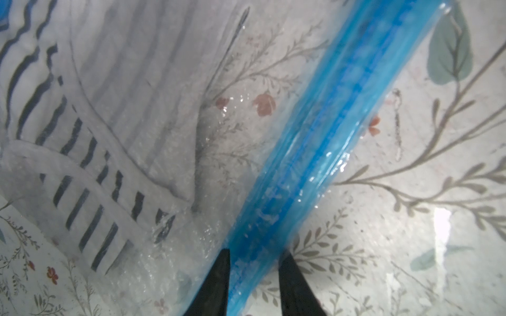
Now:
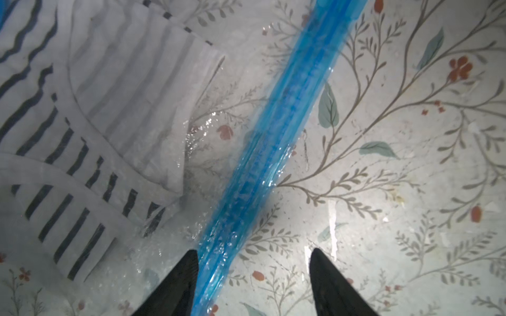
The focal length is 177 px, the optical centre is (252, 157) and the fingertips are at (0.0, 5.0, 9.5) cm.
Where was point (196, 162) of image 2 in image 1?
[226, 149]
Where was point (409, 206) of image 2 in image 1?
out of view
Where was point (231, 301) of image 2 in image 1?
out of view
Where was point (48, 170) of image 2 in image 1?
[64, 162]
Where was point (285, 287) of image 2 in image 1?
out of view
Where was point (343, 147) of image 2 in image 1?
[477, 118]
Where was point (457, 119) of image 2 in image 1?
out of view
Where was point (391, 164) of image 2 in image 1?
out of view
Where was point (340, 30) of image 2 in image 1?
out of view
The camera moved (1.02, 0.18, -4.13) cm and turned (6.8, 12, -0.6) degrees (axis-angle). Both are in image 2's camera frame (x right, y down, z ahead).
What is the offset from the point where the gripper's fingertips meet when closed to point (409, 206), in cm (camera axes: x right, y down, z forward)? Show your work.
Same point in image 1: out of view, so can't triangulate
Estimated depth ≈ 12.6 cm
Right of the camera ≈ 11.2 cm
Down from the camera ≈ 3.3 cm
Offset = (right, down, depth) − fingertips = (11.2, 3.3, 12.6) − (0.0, 5.0, 9.5) = (11.2, -1.7, 3.1) cm
If I closed now, would that point be between the fingertips? no
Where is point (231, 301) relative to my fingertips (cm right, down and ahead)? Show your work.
Same point in image 1: out of view, so can't triangulate
Estimated depth ≈ 13.7 cm
Right of the camera ≈ -1.7 cm
Down from the camera ≈ 10.4 cm
Offset = (right, down, depth) − fingertips = (-1.7, 10.4, 13.7) − (0.0, 5.0, 9.5) = (-1.7, 5.4, 4.2) cm
If I closed now, would that point be between the fingertips? no
